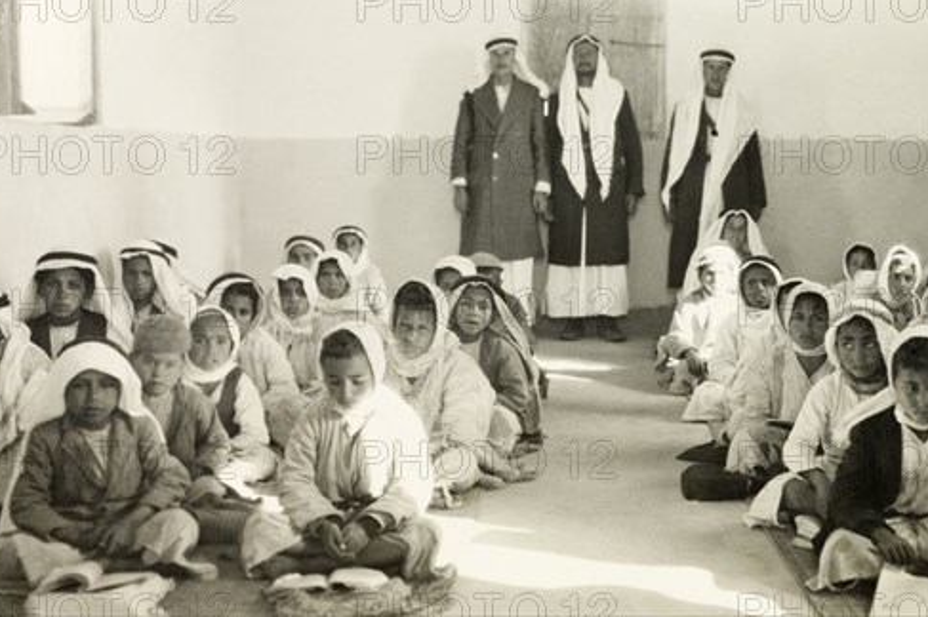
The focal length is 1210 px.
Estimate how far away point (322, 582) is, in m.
3.413
